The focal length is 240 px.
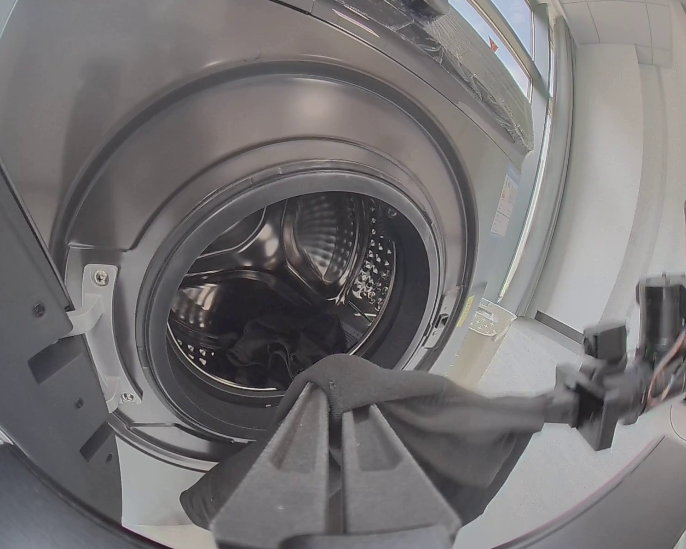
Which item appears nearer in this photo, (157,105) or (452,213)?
(157,105)

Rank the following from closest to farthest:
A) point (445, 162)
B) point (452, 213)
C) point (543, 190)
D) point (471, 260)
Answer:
point (445, 162)
point (452, 213)
point (471, 260)
point (543, 190)

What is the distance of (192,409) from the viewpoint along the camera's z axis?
7.47 inches

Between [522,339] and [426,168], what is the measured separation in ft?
6.125

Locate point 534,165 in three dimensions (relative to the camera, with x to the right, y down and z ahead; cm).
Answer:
(151.8, -81.3, 146.3)

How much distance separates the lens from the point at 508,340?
1.429m

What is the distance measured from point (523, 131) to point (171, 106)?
415 mm

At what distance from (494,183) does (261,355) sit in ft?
1.411

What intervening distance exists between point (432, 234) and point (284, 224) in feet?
0.997

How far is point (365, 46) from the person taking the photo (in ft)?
0.420

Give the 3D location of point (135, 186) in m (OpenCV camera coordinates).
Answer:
(-0.123, -0.050, 0.105)

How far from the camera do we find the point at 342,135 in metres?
0.161

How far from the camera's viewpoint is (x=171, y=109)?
0.320 feet

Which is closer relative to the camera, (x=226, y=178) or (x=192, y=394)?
(x=226, y=178)

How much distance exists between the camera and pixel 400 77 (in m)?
0.152

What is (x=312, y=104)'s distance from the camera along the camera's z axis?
139mm

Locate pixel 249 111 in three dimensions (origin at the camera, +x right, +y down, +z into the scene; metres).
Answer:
(-0.058, -0.101, 0.122)

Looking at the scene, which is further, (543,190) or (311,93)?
(543,190)

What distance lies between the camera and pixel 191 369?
0.236 metres

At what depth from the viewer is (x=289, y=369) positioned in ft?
1.040

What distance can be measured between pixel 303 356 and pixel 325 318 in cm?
12.4

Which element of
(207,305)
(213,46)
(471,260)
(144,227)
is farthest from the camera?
(207,305)

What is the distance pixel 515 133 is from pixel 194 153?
0.378 meters
